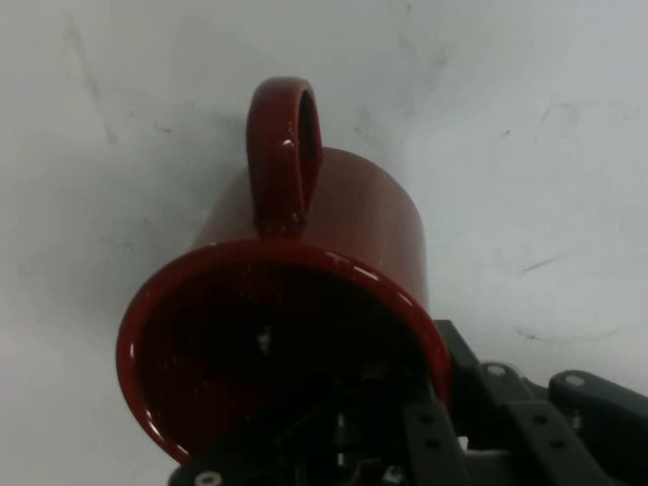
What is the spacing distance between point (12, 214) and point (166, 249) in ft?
0.26

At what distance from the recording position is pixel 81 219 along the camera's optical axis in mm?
298

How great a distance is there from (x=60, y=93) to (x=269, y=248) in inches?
7.47

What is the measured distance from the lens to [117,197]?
0.29 m

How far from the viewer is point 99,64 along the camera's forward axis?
0.880ft

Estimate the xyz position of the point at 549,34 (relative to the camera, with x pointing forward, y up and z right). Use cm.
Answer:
(24.0, 8.1, 8.7)

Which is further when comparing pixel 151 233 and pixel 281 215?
pixel 151 233

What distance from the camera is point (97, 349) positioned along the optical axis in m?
0.33

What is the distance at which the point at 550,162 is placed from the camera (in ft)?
0.84

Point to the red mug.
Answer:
[305,305]

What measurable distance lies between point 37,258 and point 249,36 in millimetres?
156

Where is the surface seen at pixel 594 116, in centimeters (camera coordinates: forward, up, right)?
(24.8, 5.0, 10.8)

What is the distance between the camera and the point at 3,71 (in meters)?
0.28

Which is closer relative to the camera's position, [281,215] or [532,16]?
[281,215]

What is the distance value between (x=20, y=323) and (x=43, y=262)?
0.04 m

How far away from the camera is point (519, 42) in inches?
9.54

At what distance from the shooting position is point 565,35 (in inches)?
9.41
